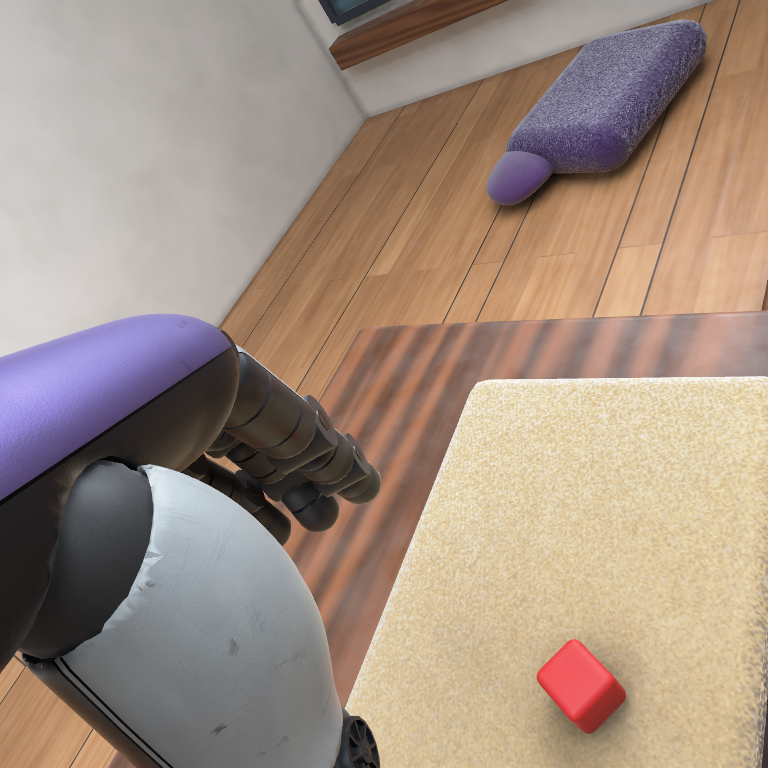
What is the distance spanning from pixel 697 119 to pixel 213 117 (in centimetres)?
207.6

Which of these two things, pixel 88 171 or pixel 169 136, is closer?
pixel 88 171

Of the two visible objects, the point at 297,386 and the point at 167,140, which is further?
the point at 167,140

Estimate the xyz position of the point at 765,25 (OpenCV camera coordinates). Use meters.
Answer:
(1.347, -1.266, 2.197)

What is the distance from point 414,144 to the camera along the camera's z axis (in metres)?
3.126

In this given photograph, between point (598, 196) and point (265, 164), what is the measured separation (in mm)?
1783

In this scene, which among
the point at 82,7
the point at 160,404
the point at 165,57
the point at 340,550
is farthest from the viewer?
the point at 165,57

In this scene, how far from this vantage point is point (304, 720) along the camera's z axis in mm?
136

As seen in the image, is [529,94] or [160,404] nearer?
[160,404]

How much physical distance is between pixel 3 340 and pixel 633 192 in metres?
2.274

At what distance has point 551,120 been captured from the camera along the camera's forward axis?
2195 millimetres

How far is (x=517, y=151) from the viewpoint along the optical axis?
2266mm

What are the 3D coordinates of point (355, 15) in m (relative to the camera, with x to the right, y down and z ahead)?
(-0.144, -1.867, 3.152)

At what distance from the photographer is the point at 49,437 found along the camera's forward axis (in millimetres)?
115

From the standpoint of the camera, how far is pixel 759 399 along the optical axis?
428 mm

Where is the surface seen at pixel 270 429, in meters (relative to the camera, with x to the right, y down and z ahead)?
(-0.045, 0.018, 0.247)

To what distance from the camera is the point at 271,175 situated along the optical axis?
10.509 feet

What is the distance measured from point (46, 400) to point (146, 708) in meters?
0.062

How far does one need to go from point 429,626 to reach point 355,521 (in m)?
0.169

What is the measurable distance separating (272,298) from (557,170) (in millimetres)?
1363

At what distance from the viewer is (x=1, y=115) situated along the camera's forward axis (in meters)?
2.270

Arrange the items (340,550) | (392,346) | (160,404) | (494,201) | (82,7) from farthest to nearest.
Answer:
(82,7) → (494,201) → (392,346) → (340,550) → (160,404)

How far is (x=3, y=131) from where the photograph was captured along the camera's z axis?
7.467ft
